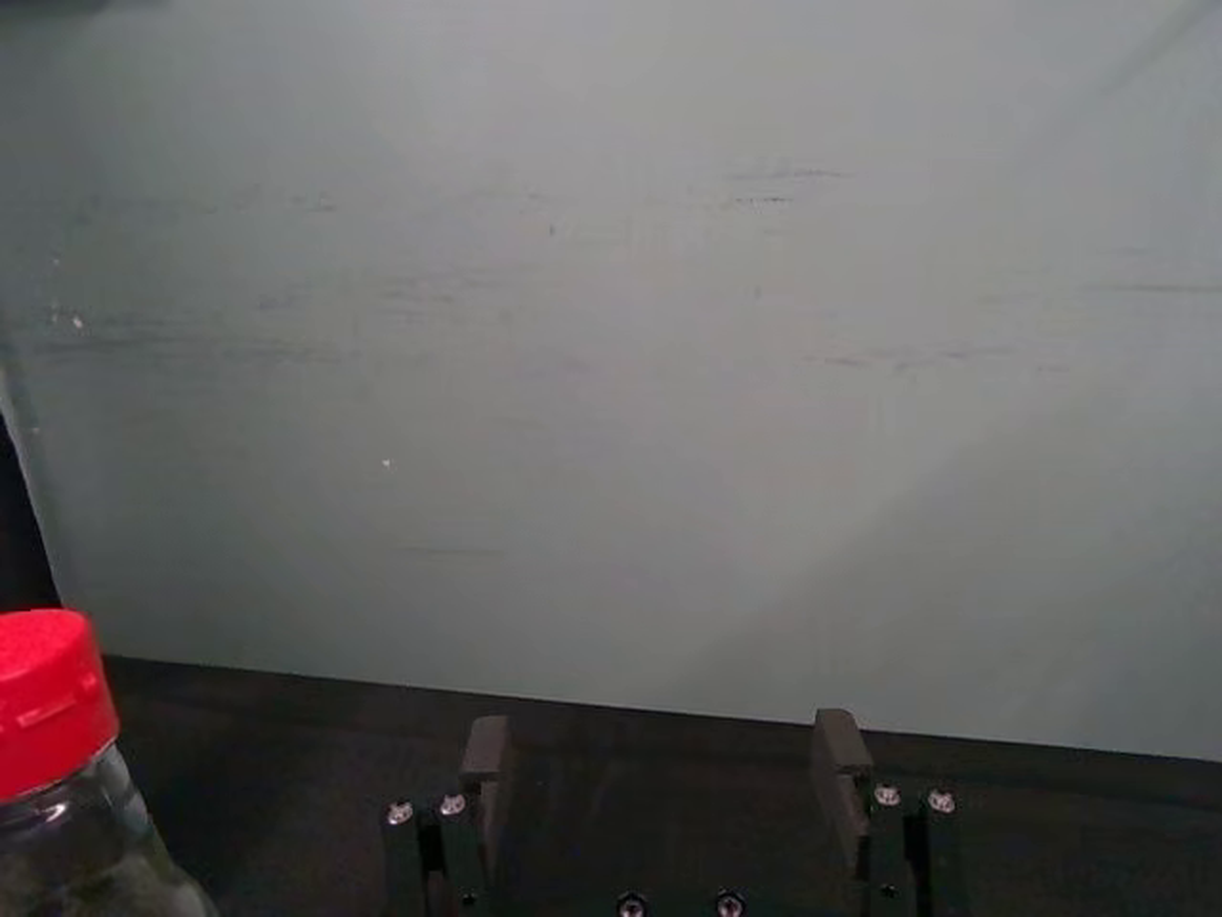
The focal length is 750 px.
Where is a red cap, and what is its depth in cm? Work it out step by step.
Pixel: (58, 711)
Edges: (59, 610), (59, 780)
Size in the image = 780 - 610 = 170 px
Actual size ≈ 2.9 cm
Distance from the camera = focal length × actual size / size in the image = 750 × 2.9 / 170 = 12.8 cm
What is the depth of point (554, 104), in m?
0.59
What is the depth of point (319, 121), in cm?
63.0
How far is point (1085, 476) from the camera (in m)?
0.59
